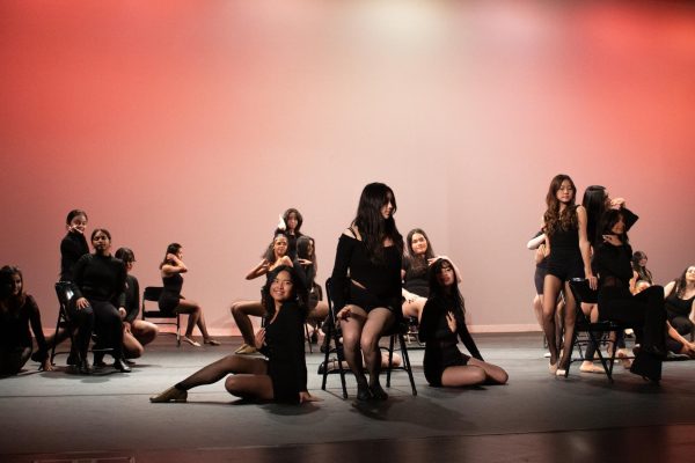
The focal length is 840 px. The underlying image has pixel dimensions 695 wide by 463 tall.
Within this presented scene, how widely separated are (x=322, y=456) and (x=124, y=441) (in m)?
0.94

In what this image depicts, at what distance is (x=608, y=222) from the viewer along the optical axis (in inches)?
222

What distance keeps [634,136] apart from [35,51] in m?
7.43

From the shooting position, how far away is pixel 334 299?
4926 millimetres

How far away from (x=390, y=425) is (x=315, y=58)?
22.0ft

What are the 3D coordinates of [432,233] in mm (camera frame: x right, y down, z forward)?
(1024, 21, 10094)

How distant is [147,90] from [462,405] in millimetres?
6271

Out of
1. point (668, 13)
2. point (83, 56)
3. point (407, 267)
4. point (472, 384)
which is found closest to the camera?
point (472, 384)

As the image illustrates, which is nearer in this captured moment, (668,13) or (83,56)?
(83,56)

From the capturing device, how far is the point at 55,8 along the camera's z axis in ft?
30.5

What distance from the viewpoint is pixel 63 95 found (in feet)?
30.7

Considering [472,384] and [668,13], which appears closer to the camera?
[472,384]

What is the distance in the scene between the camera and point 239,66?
32.0 feet

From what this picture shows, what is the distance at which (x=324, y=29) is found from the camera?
1000 centimetres

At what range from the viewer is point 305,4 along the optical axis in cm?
997

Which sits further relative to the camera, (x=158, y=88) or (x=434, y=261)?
(x=158, y=88)

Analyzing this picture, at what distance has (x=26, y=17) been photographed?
9.23 meters

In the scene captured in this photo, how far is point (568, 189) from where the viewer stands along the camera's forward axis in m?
5.77

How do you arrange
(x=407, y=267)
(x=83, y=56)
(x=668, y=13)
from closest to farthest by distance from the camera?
1. (x=407, y=267)
2. (x=83, y=56)
3. (x=668, y=13)

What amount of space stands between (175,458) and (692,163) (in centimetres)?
972

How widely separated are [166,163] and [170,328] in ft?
6.22

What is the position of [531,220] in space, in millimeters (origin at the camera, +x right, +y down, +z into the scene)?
(2286, -137, 10453)

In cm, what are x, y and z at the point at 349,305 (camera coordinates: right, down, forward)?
(1, 43, 490)
